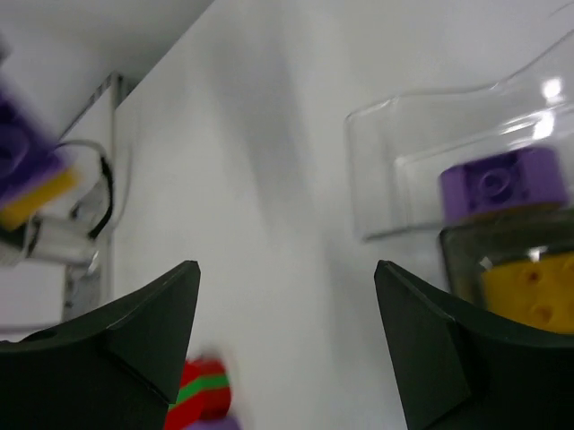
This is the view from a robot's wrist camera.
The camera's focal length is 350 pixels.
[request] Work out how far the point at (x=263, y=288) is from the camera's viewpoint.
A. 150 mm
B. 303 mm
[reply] B
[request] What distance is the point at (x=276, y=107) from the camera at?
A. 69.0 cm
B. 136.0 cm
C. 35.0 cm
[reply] C
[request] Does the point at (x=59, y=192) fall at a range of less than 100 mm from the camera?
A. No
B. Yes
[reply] A
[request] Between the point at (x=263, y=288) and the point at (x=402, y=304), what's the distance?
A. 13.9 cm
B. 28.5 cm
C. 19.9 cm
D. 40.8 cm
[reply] C
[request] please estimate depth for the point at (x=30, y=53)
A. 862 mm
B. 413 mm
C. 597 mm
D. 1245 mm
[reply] C
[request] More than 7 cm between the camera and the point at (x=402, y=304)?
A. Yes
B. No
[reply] A
